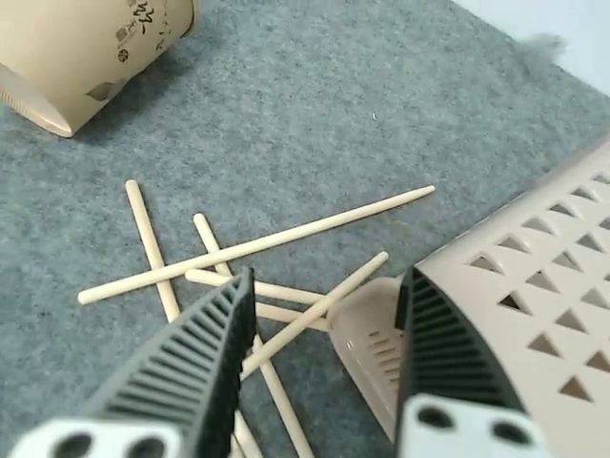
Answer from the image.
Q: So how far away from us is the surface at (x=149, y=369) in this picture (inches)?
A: 3.6 in
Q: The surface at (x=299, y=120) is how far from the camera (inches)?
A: 10.3 in
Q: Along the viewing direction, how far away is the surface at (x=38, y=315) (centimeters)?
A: 18.1 cm
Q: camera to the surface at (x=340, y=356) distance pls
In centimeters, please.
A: 19.4 cm
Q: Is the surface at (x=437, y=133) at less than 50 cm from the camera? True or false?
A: true
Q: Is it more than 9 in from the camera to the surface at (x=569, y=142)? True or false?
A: true
